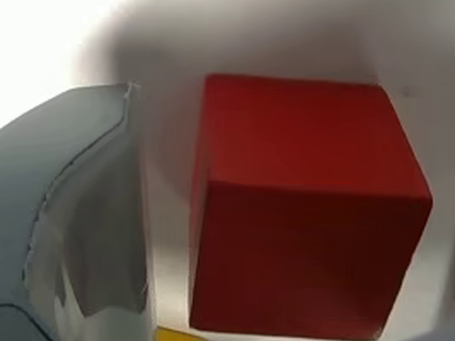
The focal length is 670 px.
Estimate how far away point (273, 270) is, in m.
0.125
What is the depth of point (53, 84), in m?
0.154
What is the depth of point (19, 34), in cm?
14.7
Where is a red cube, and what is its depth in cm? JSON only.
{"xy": [312, 200], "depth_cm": 11.8}
